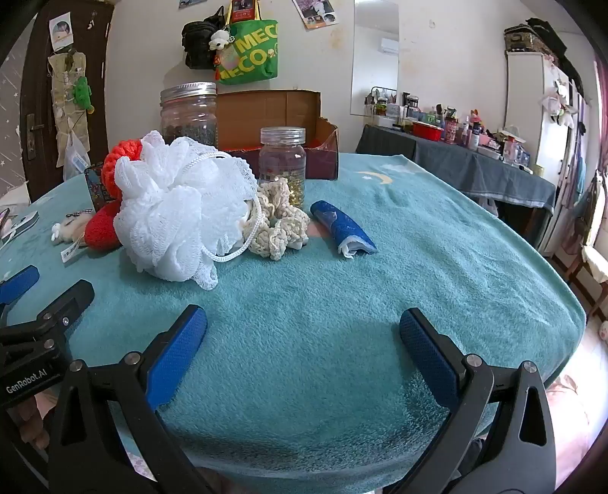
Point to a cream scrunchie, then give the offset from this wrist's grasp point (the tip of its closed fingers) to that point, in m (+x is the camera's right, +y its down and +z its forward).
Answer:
(279, 222), offset (-0.016, -0.050, 0.024)

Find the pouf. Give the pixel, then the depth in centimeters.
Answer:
(179, 205), 10.1 centimeters

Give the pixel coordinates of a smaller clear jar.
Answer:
[283,159]

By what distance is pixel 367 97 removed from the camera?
3.895ft

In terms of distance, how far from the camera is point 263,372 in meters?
0.086

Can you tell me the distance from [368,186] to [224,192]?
22.5 cm

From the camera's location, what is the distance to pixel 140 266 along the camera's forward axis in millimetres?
115

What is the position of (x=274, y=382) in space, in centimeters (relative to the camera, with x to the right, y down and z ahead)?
(-1.1, 5.7, 8.2)

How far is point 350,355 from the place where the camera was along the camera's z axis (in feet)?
0.308

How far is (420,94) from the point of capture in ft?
3.772

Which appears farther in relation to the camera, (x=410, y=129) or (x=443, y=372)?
(x=410, y=129)

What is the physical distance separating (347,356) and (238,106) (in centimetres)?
54.4

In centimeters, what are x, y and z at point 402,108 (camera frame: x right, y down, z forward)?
(56.8, -76.2, 108.9)

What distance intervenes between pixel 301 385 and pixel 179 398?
0.166 feet

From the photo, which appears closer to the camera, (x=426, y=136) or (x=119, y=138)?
(x=426, y=136)

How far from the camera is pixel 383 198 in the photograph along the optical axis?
26.1 centimetres

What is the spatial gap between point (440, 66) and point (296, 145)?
1.647 metres

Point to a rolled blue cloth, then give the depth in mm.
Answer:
[344,228], 161 mm

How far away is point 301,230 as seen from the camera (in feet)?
0.521

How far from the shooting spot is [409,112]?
1.036m
